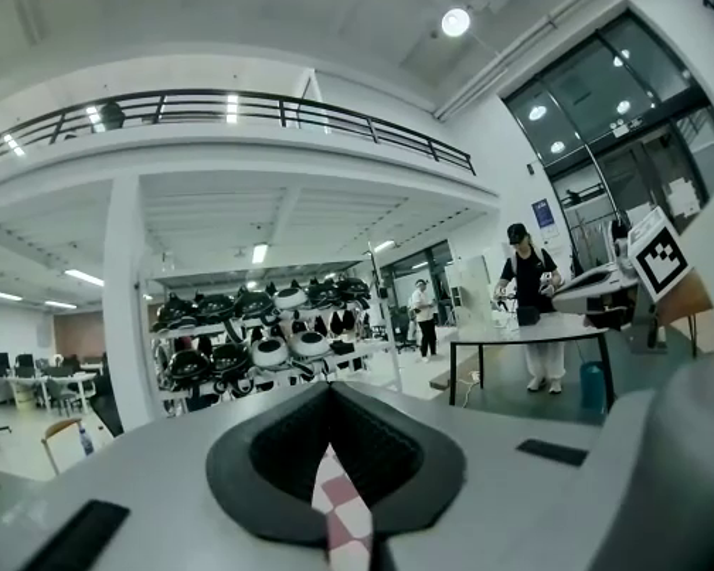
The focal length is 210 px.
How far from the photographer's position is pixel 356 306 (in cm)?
184.6

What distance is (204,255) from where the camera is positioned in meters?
3.392

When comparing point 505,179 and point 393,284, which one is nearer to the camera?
point 505,179

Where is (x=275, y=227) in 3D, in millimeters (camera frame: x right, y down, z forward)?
(-1202, -869, 2966)

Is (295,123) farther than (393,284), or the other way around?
(393,284)

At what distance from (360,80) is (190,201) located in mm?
3521

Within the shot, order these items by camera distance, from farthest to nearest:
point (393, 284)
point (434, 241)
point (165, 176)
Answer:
point (393, 284)
point (434, 241)
point (165, 176)

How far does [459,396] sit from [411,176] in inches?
99.91

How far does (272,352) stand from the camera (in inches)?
58.22

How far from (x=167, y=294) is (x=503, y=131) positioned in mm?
6027

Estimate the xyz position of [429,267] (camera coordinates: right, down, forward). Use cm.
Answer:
(198.2, -48.8, 574.2)

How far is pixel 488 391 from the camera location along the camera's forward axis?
1898mm

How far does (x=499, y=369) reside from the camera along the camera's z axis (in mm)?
2314

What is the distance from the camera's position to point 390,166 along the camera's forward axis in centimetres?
230.9

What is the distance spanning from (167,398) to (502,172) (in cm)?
576.0

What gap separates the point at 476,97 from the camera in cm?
341.5

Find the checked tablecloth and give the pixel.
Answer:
(344,527)

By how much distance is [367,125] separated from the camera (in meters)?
2.625
